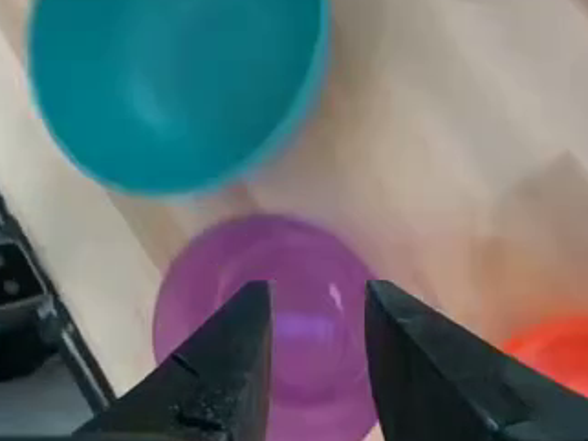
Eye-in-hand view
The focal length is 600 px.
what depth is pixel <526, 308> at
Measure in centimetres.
27.9 centimetres
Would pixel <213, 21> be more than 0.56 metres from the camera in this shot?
no
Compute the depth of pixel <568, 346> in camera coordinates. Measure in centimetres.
27.1 centimetres
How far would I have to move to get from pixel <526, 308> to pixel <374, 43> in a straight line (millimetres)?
146 millimetres
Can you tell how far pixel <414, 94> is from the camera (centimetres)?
29.1 centimetres
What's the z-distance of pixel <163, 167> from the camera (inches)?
11.3 inches
